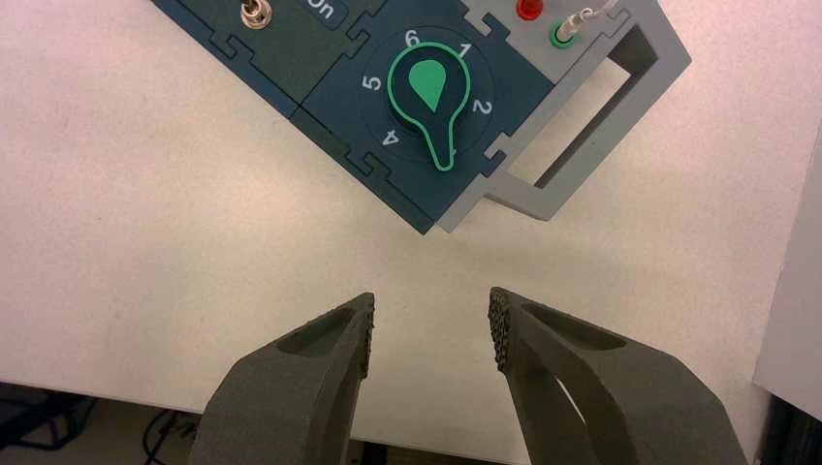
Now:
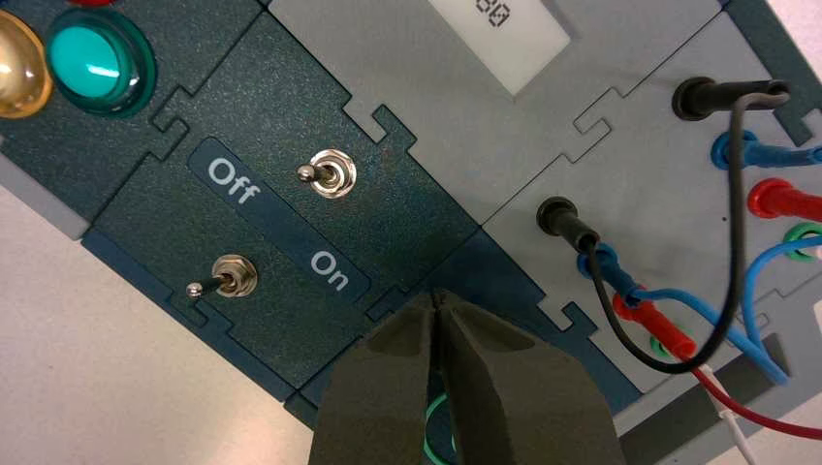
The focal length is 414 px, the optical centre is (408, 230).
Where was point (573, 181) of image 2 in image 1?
out of view
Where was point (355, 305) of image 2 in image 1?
[339, 28]
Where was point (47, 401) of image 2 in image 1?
[92, 253]
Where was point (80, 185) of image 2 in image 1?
out of view
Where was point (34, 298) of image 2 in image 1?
[92, 156]
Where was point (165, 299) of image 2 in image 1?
[207, 39]
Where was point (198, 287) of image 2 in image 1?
out of view
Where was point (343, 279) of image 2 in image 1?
[330, 9]
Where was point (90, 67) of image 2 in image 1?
out of view
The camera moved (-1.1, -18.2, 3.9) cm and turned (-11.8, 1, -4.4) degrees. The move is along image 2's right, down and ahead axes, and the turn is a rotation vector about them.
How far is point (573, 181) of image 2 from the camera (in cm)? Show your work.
Same point in image 1: out of view, so can't triangulate
Estimated depth ≈ 14.0 cm
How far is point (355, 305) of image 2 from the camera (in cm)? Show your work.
Same point in image 1: (339, 28)
Lens distortion: small
Without the rotation = (339, 28) rotated by (11.8, -1, 4.4) degrees = (343, -98)
Shift in y = -98 - 305 = -403 px
Pixels from centre = -98 - 230 = -328 px
Depth = (focal length × move down - pixels from centre × move ahead) / shift = (414 × (-18.2) - (-328) × 3.9) / (-403) = (-7534.8 - (-1279.2)) / (-403) = -6255.6 / (-403) = 15.5 cm
